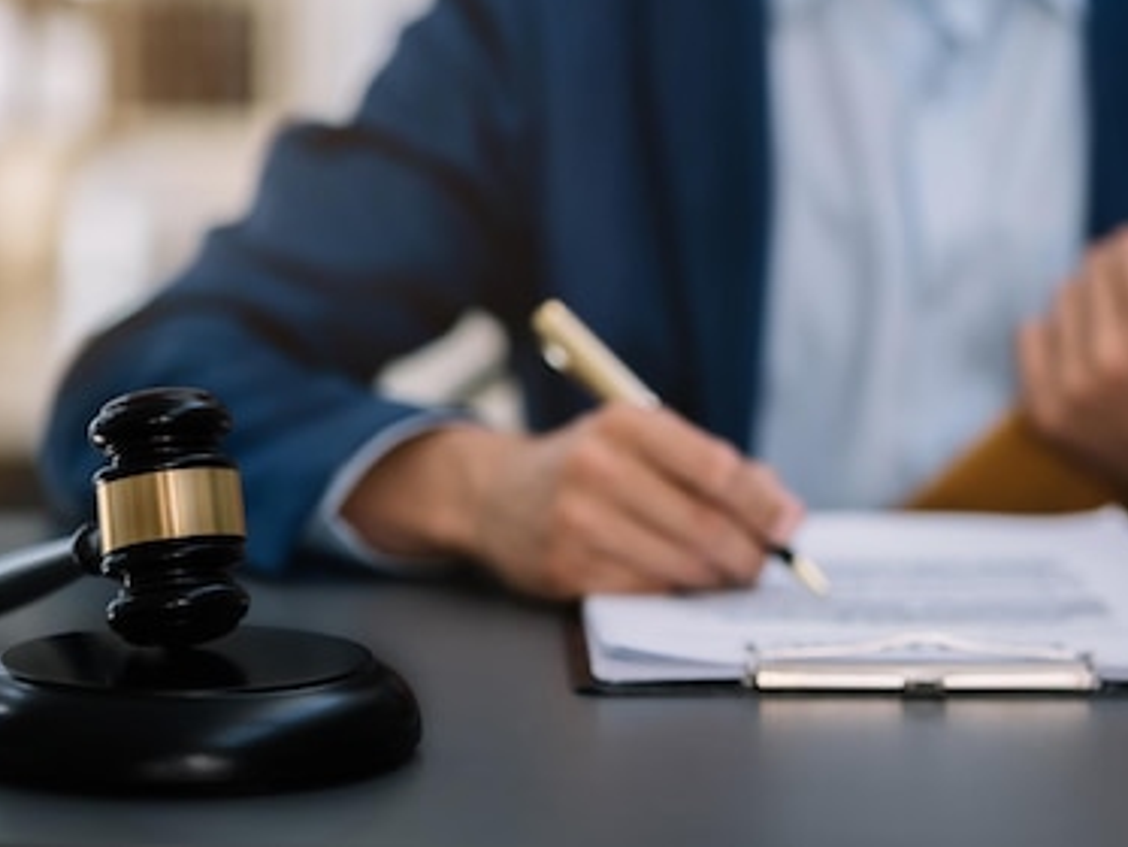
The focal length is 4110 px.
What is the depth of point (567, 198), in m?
1.743
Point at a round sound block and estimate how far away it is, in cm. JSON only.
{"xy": [179, 712], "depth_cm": 104.6}
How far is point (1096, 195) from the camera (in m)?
1.775
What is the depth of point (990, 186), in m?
1.808
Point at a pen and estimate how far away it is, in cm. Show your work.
Location: (624, 391)
Edges: (533, 310), (827, 591)
Span in the image = √((827 − 533)² + (591 − 310)²) = 407 px
True span ≈ 13.3 cm
Distance = focal length × true span ÷ span in the image = 4110 × 13.3 ÷ 407 = 134.3 cm
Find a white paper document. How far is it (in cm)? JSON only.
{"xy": [935, 612], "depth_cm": 126.2}
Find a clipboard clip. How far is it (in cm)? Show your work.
Location: (920, 667)
Edges: (745, 667), (1102, 679)
Span in the image = √((1102 − 745)² + (679 − 667)²) = 357 px
True span ≈ 10.2 cm
Distance = focal length × true span ÷ span in the image = 4110 × 10.2 ÷ 357 = 117.4 cm
